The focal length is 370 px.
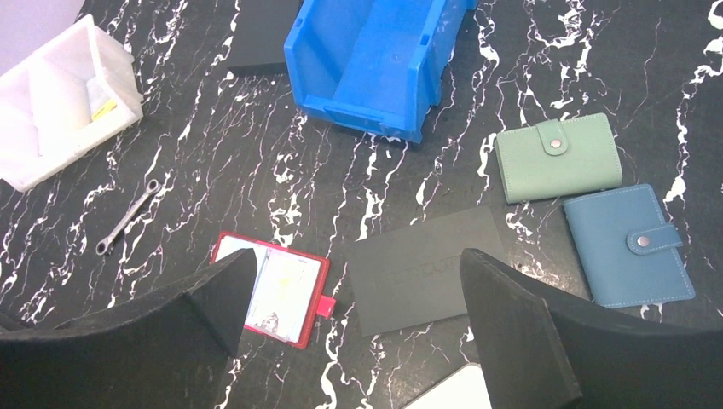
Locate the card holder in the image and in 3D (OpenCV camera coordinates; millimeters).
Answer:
[277,290], at (-99, 96, 432)

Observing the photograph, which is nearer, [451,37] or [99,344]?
[99,344]

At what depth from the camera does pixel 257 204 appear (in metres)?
0.482

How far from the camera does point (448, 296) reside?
0.361m

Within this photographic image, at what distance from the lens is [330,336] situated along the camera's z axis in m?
0.411

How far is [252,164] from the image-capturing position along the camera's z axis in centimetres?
50.0

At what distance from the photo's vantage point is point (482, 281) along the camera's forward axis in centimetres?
12.1

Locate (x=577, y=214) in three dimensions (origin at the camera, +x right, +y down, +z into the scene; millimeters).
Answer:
(206, 6, 351)

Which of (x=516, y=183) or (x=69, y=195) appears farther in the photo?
(x=69, y=195)

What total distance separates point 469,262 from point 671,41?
423 mm

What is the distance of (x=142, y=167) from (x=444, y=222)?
46.4cm

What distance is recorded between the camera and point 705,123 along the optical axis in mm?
354

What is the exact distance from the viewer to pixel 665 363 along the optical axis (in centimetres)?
5.0

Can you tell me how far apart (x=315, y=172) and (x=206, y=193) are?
0.165 m

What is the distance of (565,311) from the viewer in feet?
0.262

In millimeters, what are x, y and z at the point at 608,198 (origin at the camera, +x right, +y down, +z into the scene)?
(231, -9, 344)

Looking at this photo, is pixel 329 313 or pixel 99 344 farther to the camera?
pixel 329 313

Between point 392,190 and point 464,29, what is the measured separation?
0.731 feet
